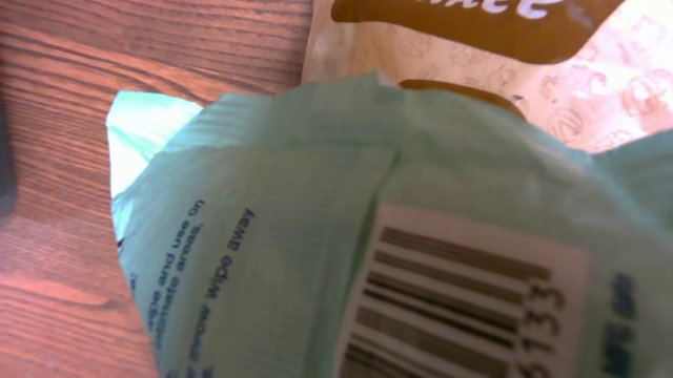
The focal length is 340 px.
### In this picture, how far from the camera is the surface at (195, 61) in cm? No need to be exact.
17 centimeters

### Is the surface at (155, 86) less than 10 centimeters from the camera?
no

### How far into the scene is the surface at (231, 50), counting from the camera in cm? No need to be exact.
17 centimeters

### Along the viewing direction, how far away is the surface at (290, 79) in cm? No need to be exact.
17 centimeters

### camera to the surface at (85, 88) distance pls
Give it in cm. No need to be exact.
19 centimeters

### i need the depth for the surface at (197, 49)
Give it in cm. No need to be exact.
17 centimeters

